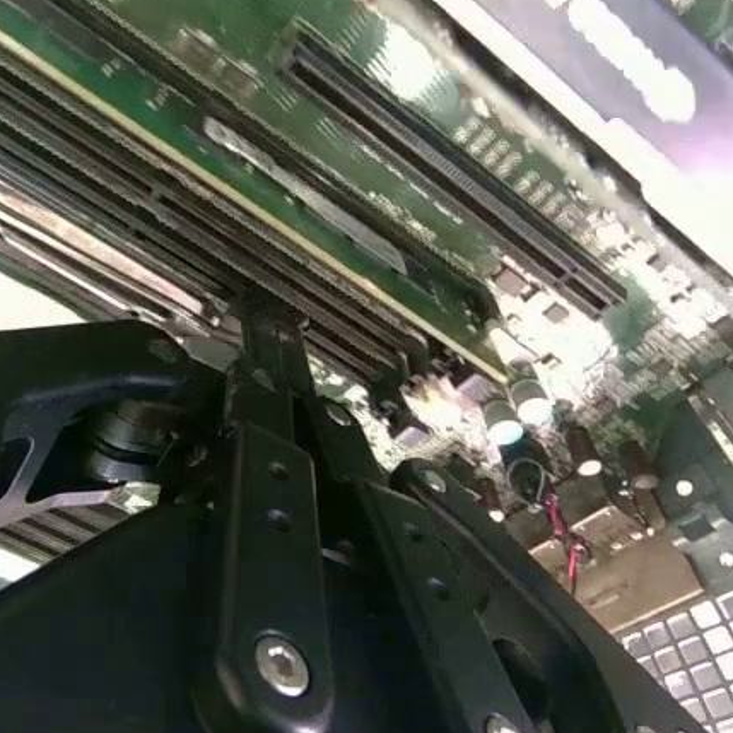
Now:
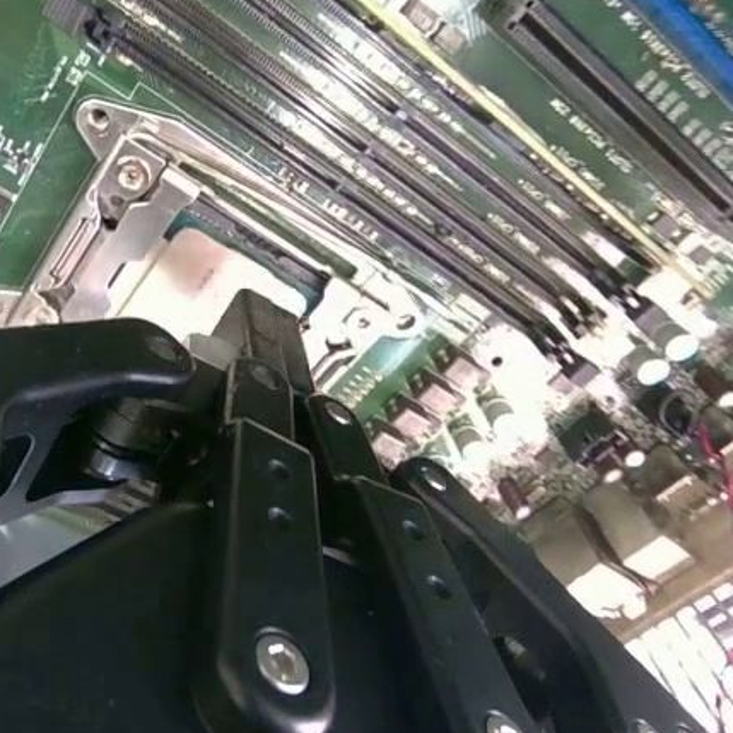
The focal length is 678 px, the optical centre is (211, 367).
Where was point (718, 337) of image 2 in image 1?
[590, 398]
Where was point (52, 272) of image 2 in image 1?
out of view
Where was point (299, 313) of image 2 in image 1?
hidden
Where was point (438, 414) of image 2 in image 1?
hidden
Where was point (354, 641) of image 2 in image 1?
on the gripper
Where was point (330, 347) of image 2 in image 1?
hidden
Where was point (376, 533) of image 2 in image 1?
on the gripper
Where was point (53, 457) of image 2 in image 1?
on the gripper
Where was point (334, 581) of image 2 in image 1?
on the gripper
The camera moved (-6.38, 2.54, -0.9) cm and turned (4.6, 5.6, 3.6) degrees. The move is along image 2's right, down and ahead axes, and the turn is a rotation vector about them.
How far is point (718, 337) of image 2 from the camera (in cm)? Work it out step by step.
In image 1: (590, 398)
Lens distortion: too large to triangulate
Depth ≈ 19.2 cm
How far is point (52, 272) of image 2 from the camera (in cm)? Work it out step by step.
In image 1: out of view, so can't triangulate
Depth ≈ 16.8 cm
